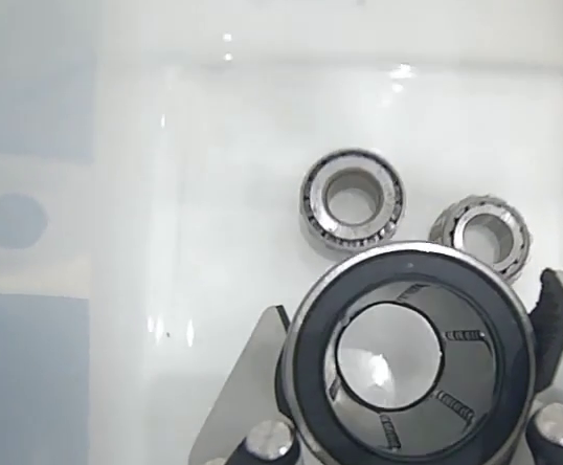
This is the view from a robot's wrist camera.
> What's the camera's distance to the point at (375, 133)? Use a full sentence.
From the viewpoint of this photo, the point at (375, 133) is 209 mm away.
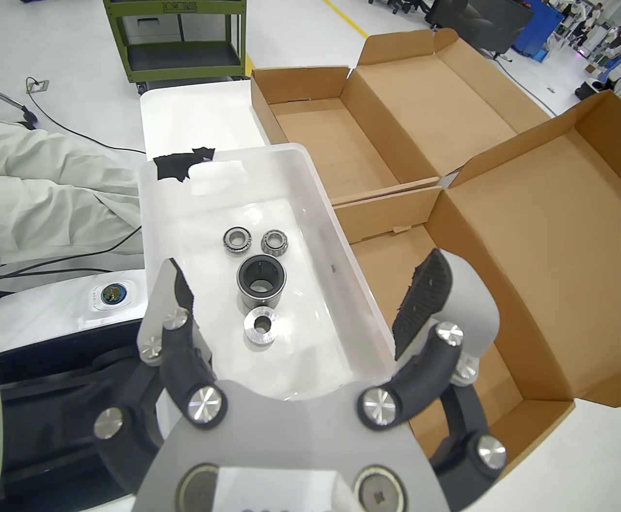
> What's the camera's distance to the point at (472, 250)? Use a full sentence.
From the viewpoint of this photo, the point at (472, 250) is 321 mm away.
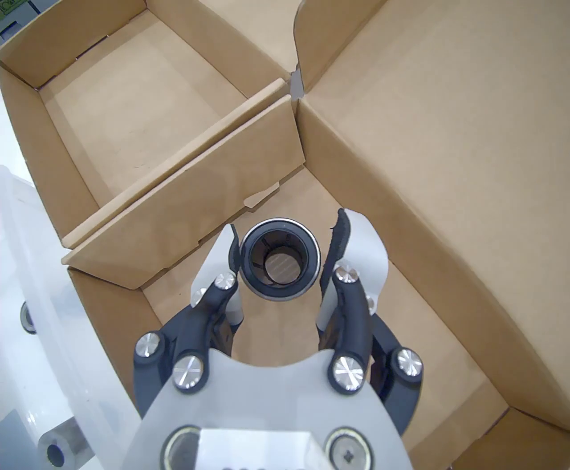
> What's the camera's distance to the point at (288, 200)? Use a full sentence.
From the viewpoint of this photo, the point at (288, 200) is 210 mm away.
